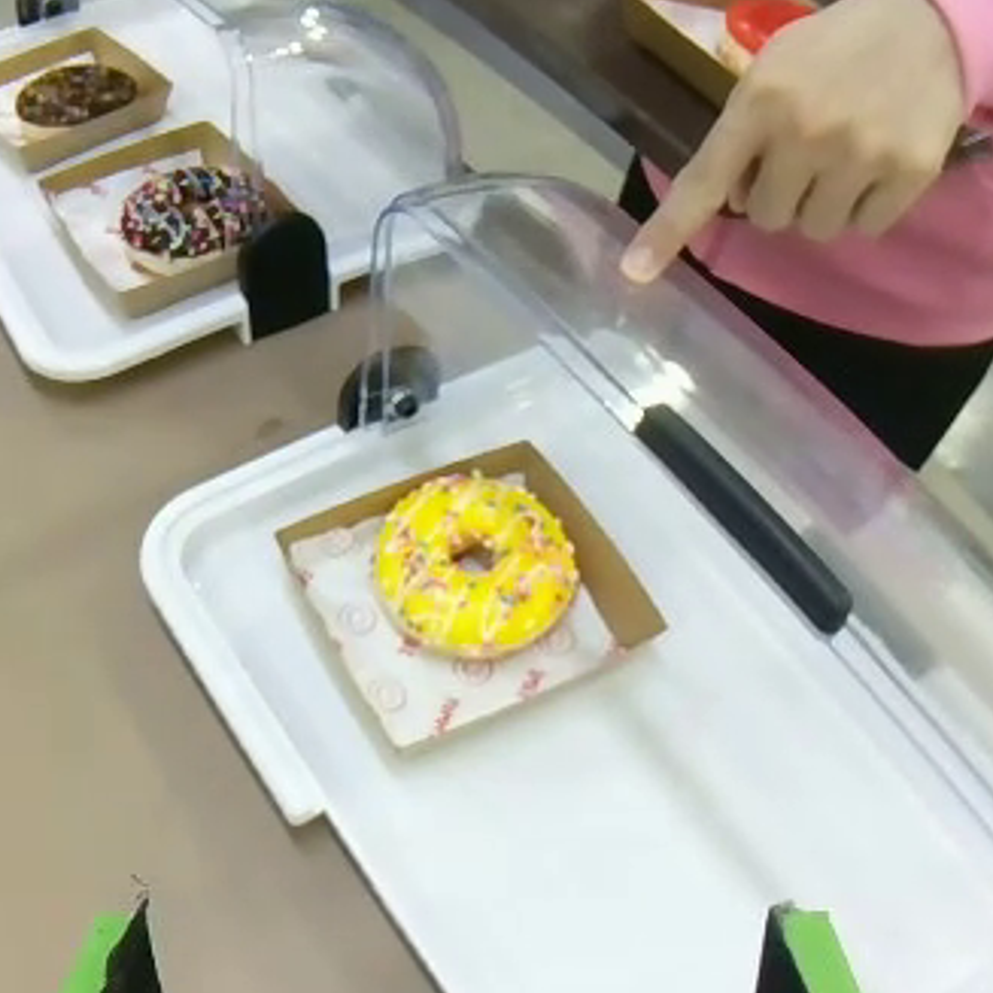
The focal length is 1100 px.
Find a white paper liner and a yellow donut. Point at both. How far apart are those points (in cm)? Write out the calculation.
White paper liner: at (417, 690), depth ≈ 50.4 cm
Yellow donut: at (478, 578), depth ≈ 50.2 cm
Gap across the image ≈ 5.9 cm
Depth gap = 50.4 - 50.2 = 0.2 cm
Straight-line distance = √(gap across the image² + depth gap²) = √(5.9² + 0.2²) = 5.9 cm
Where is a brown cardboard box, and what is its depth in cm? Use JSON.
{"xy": [648, 28], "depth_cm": 53.8}
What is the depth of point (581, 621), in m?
0.53
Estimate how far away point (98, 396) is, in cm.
59.9
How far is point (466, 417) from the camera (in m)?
0.58
